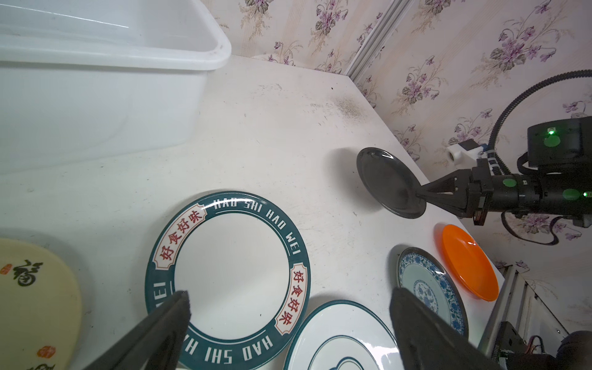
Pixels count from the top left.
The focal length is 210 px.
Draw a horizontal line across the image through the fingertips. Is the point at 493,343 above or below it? The point at 493,343 appears below the fingertips in the image.
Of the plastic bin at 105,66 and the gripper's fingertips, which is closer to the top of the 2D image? The plastic bin at 105,66 is nearer the top of the 2D image than the gripper's fingertips.
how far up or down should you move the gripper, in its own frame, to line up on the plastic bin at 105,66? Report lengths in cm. The up/down move of the end effector in its own frame that lines it up with the plastic bin at 105,66 is 9.1 centimeters up.
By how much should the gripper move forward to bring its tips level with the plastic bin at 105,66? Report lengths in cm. 11.5 centimeters forward.
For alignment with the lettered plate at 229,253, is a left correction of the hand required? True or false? true
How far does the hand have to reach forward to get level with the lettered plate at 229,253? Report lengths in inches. Still 4.8 inches.
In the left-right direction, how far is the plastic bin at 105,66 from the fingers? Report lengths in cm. 14.1 centimeters to the left, approximately.
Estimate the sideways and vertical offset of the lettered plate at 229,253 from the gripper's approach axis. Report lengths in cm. You'd move 7.5 centimeters to the left and 9.5 centimeters down.
